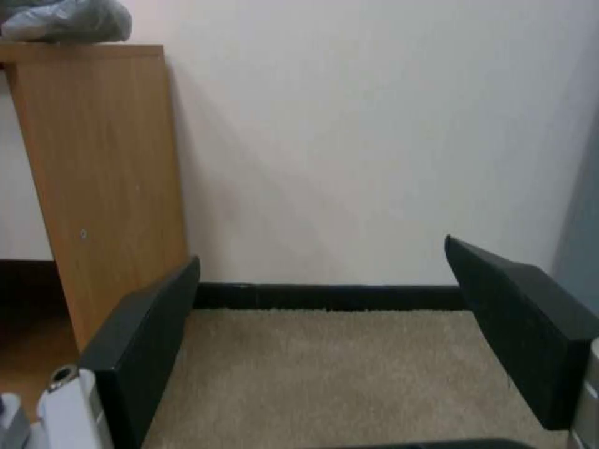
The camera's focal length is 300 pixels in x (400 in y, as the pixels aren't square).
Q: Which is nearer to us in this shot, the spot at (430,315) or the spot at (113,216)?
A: the spot at (113,216)
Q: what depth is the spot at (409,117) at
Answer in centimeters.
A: roughly 60 centimetres
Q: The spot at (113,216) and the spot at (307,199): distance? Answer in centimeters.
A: roughly 36 centimetres
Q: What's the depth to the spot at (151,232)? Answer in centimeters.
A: roughly 52 centimetres
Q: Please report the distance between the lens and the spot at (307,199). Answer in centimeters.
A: roughly 65 centimetres
